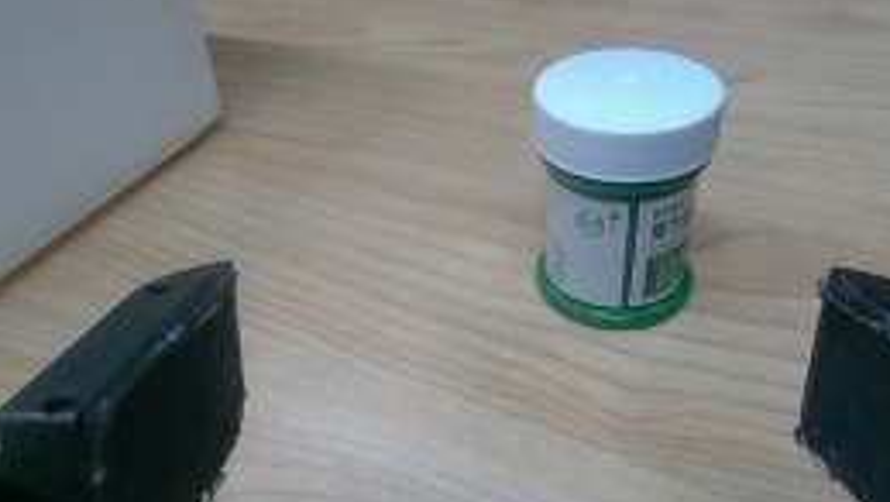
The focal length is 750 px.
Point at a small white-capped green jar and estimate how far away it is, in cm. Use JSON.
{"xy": [630, 101], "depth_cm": 15.5}
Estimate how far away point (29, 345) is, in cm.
19.1
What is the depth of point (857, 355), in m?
0.085
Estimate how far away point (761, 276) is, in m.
0.190
